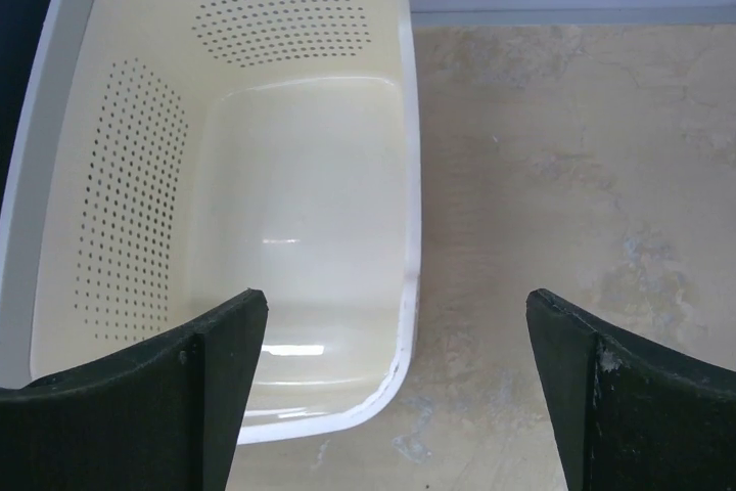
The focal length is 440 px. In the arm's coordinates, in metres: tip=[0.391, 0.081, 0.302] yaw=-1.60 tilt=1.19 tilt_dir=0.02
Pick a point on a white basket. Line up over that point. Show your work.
White basket: at (212, 181)
Spot straight below the gripper: (438, 354)
Error right in the picture: about -0.249 m
Error up in the picture: about 0.192 m
Picture right, in the arm's axes = (cos(yaw), sin(yaw)) = (cos(-1.60), sin(-1.60)) = (-0.029, -1.000)
Picture up, in the arm's axes = (-sin(yaw), cos(yaw)) = (1.000, -0.029)
Move = error right * picture right + error up * picture up = -0.249 * (-0.029, -1.000) + 0.192 * (1.000, -0.029) = (0.199, 0.243) m
Goal = tip + move = (0.391, 0.081) + (0.199, 0.243) = (0.590, 0.324) m
Distance to move = sqrt(0.199^2 + 0.243^2) = 0.314 m
Already lined up (within 0.02 m)? 0.314 >= 0.02, so no
